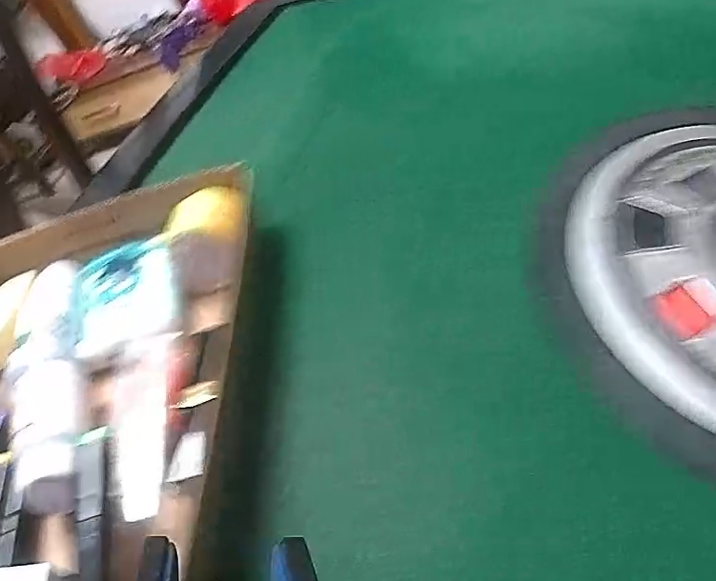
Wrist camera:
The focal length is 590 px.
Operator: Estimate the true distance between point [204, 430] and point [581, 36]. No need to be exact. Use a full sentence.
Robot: Measured point to point, point [204, 430] and point [581, 36] are 15 inches apart.
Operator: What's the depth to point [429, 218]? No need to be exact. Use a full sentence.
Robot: The distance between the lens and point [429, 218] is 11 inches.
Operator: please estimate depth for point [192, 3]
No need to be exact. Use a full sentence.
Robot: Judging by eye, point [192, 3] is 85 inches from the camera.
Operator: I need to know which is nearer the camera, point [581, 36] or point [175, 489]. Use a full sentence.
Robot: Point [581, 36] and point [175, 489] differ in depth, and the closer of them is point [175, 489].
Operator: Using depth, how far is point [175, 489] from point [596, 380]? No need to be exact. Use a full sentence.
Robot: Going straight from point [175, 489] to point [596, 380] covers 6 inches.
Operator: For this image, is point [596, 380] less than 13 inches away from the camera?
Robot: Yes
